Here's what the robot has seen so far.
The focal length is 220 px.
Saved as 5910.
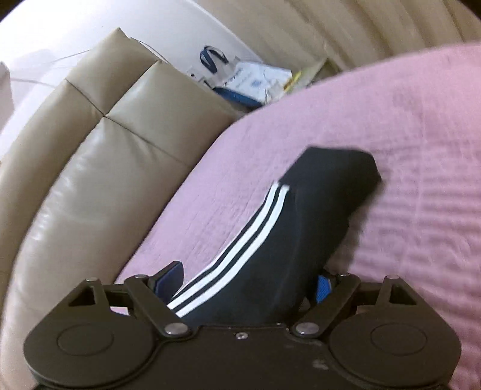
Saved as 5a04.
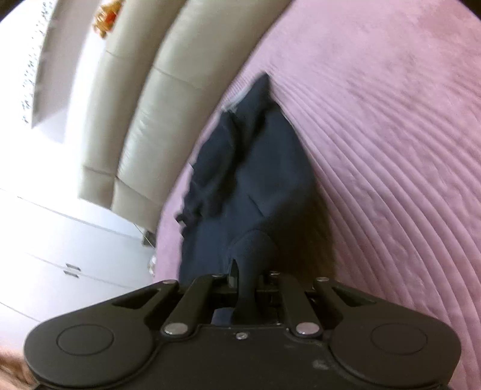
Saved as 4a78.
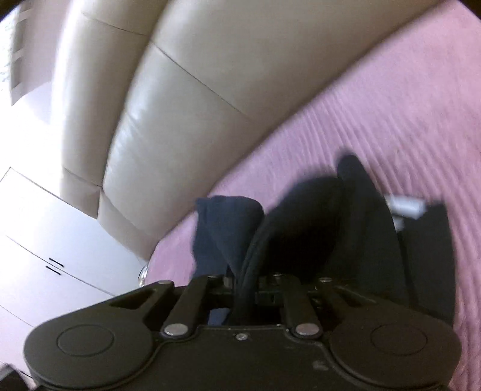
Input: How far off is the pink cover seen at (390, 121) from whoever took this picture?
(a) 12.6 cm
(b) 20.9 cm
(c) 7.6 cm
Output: b
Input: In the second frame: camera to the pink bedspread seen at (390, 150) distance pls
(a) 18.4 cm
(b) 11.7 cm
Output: a
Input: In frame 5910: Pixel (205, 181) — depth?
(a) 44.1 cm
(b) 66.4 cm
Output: a
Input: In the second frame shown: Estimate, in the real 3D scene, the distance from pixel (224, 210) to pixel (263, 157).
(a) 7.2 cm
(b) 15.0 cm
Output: b
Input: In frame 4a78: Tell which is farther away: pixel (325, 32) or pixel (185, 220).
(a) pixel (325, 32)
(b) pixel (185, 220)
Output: b
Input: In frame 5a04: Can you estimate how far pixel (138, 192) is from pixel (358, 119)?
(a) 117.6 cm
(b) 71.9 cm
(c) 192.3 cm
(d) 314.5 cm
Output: a
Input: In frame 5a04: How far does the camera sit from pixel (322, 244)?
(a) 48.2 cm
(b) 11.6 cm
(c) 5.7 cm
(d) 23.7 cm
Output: d
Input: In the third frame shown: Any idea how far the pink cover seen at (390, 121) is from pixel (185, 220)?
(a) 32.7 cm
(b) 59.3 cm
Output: b
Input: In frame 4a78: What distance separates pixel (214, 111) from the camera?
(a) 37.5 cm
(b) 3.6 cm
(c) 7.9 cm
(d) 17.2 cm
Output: a
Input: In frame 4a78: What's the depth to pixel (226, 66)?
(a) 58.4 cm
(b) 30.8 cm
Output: b
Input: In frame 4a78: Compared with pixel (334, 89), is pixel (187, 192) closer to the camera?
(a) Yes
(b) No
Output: b
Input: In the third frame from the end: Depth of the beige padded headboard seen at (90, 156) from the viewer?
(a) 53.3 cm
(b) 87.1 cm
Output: a
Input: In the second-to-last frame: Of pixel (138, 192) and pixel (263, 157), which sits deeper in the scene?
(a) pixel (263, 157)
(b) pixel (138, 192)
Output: b
